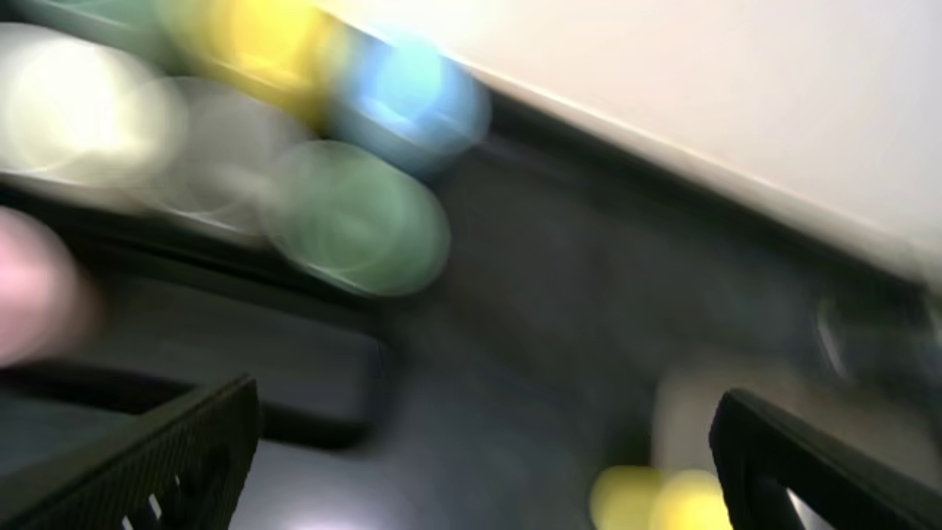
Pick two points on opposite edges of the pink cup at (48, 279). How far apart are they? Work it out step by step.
True size ≈ 7.5 cm
Edges: (48, 227), (48, 355)
Size in the image = 355 - 227 = 128 px
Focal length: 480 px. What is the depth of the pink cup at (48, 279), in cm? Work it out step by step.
Distance = focal length · true size / size in the image = 480 · 7.5 / 128 = 28.1 cm
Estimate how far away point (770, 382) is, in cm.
48.2
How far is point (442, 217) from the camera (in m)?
0.38
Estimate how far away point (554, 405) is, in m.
0.38
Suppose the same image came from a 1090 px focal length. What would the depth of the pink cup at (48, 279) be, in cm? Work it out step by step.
Distance = focal length · true size / size in the image = 1090 · 7.5 / 128 = 63.9 cm
